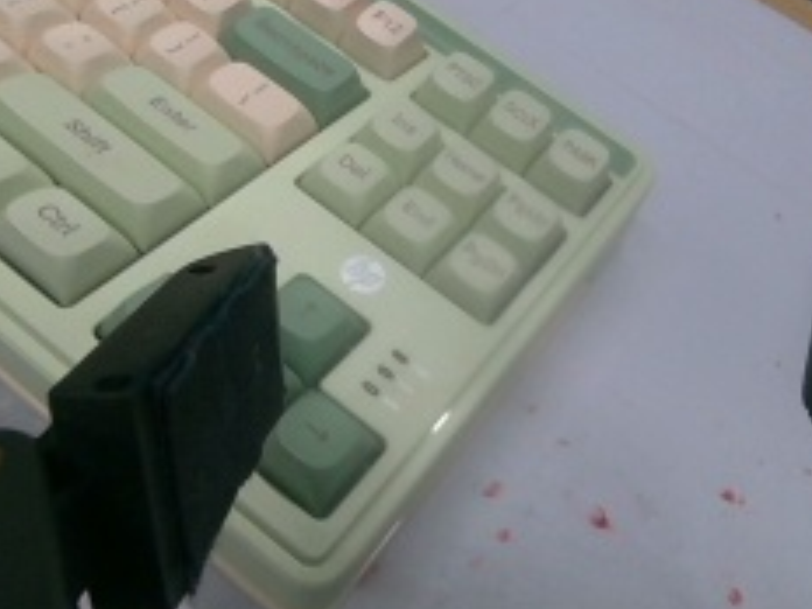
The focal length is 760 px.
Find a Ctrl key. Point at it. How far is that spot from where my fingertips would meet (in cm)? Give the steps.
Where the fingertips would meet: at (545, 313), depth ≈ 11.2 cm
Ctrl key: at (50, 236), depth ≈ 14.7 cm
Ahead = object depth - fingertip depth = 14.7 - 11.2 = 3.5 cm
Right of the fingertips ≈ -9.3 cm
Down from the fingertips ≈ -1.3 cm
Distance = √(ahead² + right² + down²) = √(3.5² + (-9.3)² + (-1.3)²) = 10.0 cm
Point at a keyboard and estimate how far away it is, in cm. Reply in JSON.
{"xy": [92, 85], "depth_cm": 17.5}
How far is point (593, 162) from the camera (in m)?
0.200
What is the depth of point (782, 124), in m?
0.329
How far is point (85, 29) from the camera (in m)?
0.183
